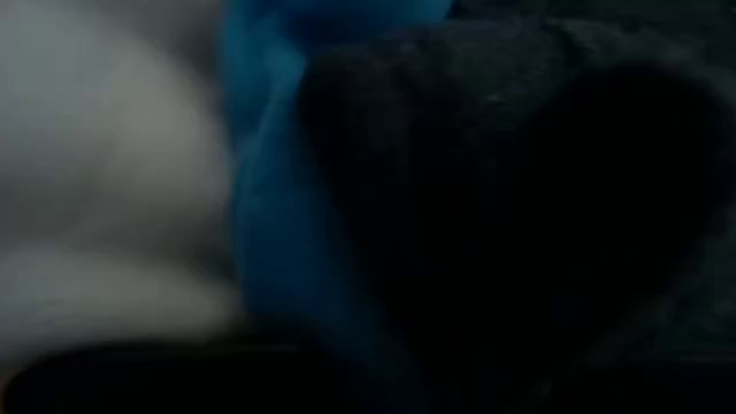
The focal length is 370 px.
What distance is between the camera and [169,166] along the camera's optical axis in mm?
169

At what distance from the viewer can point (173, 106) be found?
0.179 m

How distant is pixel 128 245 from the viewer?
148 mm

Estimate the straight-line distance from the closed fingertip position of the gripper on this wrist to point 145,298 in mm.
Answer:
107

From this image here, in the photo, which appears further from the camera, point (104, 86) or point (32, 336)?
point (104, 86)

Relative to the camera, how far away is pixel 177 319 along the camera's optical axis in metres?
0.150

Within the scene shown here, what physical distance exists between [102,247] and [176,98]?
0.263 ft

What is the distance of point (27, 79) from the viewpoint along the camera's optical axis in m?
0.143

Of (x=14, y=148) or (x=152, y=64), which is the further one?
(x=152, y=64)

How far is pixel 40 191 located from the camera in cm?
13.5

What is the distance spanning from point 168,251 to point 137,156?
0.044 meters

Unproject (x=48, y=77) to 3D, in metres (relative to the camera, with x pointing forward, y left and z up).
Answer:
(0.148, 0.129, 0.054)

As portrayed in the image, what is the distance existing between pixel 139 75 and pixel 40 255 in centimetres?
9.1

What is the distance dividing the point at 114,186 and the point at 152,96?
0.049 meters

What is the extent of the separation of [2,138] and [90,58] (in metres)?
0.050

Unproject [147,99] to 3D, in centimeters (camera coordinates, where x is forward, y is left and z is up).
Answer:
(17.1, 10.4, 5.2)

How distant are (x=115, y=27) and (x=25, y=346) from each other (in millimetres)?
140

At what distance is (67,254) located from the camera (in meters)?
0.134

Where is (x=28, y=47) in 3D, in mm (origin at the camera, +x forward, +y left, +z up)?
(146, 136, 65)

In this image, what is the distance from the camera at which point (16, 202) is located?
5.09 inches

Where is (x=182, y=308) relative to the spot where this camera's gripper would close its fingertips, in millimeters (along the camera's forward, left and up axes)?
(43, 88, -21)

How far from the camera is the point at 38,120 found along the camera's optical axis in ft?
0.462
